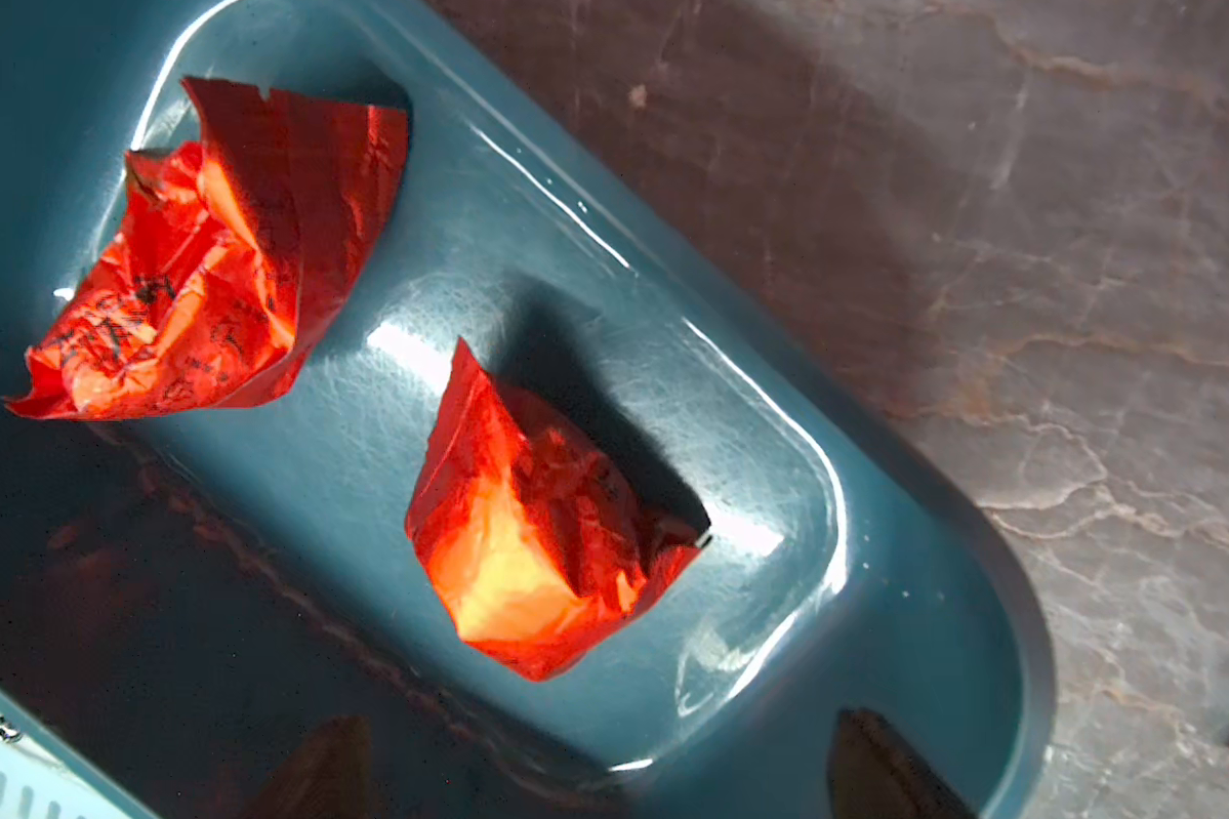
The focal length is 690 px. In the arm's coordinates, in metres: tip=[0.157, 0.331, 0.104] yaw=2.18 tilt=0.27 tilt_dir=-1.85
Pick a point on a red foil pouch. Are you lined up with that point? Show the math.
Red foil pouch: pixel (203, 308)
Spot straight below the gripper: (654, 475)
Gap right in the image ≈ -0.094 m
Gap up in the image ≈ 0.046 m
Image right, in the arm's axes = (cos(yaw), sin(yaw)) = (cos(2.18), sin(2.18)) = (-0.572, 0.820)
Image up, in the arm's axes = (-sin(yaw), cos(yaw)) = (-0.820, -0.572)
Move = gap right × image right + gap up × image up = -0.094 × (-0.572, 0.820) + 0.046 × (-0.820, -0.572) = (0.016, -0.103) m
New position = tip + move = (0.157, 0.331) + (0.016, -0.103) = (0.173, 0.228) m
Distance to move = √(0.016² + (-0.103)²) = 0.104 m
Lined up (within 0.02 m)? 0.104 ≥ 0.02, so no
